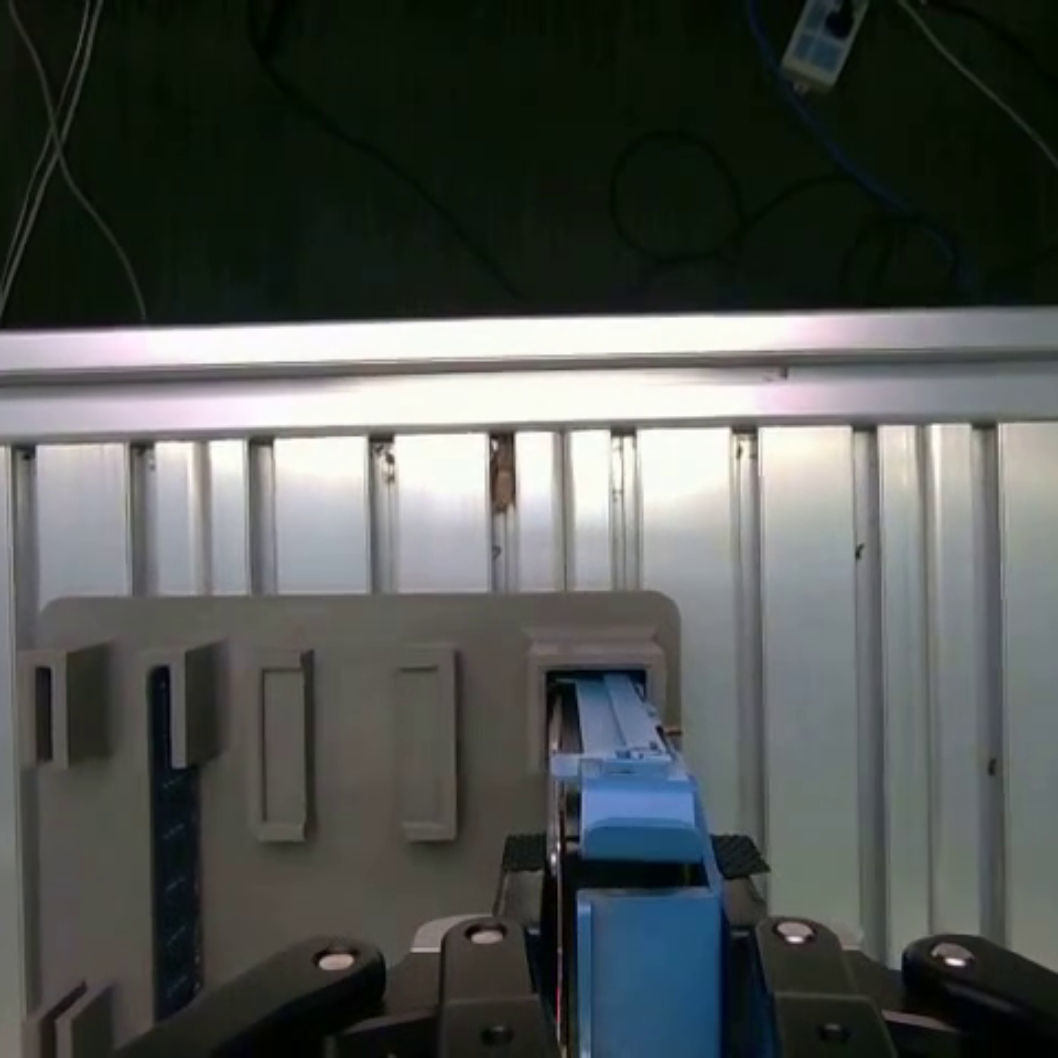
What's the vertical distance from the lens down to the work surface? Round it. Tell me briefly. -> It's 29 cm up.
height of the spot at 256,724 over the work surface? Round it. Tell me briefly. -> It's 2 cm up.
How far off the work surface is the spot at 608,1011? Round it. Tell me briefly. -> It's 17 cm up.
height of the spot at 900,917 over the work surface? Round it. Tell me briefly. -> It's 0 cm up.
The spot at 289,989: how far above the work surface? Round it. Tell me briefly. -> It's 19 cm up.
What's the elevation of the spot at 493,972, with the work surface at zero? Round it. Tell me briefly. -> It's 19 cm up.
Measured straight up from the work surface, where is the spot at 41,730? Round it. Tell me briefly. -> It's 3 cm up.
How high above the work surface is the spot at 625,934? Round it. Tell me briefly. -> Its height is 17 cm.
